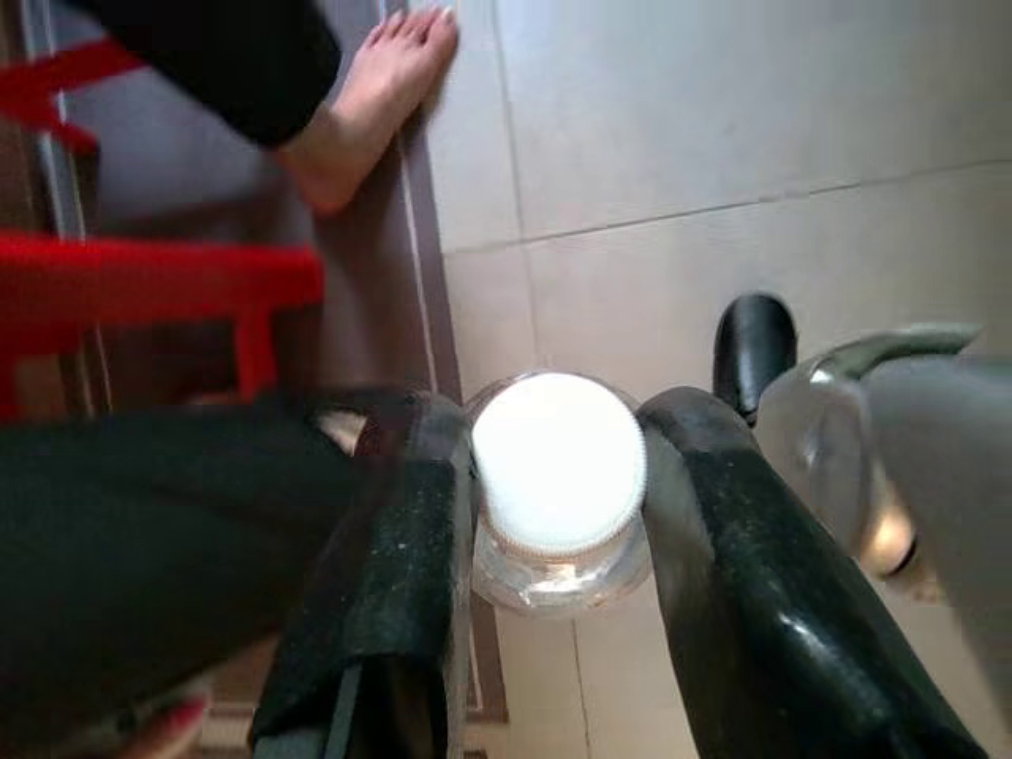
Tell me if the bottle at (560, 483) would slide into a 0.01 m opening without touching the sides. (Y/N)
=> N
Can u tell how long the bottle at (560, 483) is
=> It comes to about 1.5 in.
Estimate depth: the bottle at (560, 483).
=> I'd say 3.6 in.
